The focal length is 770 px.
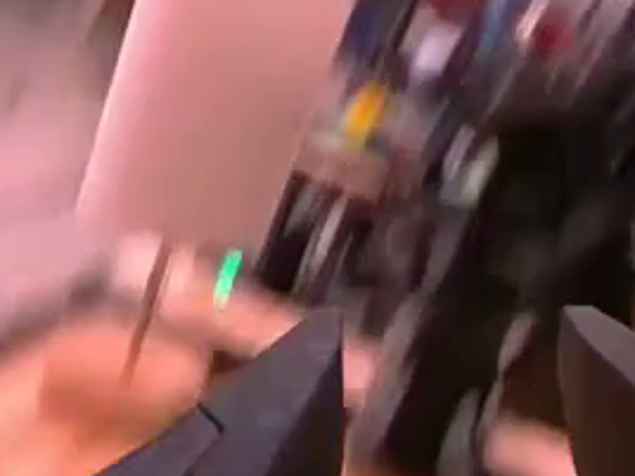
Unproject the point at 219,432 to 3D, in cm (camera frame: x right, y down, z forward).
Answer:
(-0.9, 1.7, 7.1)

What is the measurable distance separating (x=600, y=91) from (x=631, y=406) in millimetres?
333

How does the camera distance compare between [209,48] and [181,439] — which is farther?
[209,48]

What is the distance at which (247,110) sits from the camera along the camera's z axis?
1.875 ft

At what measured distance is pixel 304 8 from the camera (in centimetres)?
54.8

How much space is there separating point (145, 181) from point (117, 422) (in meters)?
0.211

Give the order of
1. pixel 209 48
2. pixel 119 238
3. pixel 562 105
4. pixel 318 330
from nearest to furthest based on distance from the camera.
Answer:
1. pixel 318 330
2. pixel 562 105
3. pixel 209 48
4. pixel 119 238

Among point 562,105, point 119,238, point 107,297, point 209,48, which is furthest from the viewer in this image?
point 107,297

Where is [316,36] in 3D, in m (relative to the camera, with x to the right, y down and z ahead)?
(0.000, -0.149, 0.567)

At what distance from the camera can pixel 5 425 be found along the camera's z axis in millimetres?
632

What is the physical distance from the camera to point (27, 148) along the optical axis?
11.998 feet

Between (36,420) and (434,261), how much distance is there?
1.385ft

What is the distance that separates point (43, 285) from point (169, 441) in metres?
2.668

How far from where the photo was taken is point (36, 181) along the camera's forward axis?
3.346m

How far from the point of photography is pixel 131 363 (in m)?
0.707

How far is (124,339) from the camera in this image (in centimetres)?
73.9

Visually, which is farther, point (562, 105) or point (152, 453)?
point (562, 105)

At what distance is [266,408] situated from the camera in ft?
0.248

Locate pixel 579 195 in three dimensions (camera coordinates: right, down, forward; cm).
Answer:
(12.7, -2.1, 36.1)

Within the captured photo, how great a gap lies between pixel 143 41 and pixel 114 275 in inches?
14.69

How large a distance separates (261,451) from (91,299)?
781 mm

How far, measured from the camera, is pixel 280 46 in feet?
1.822

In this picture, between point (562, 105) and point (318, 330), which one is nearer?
point (318, 330)
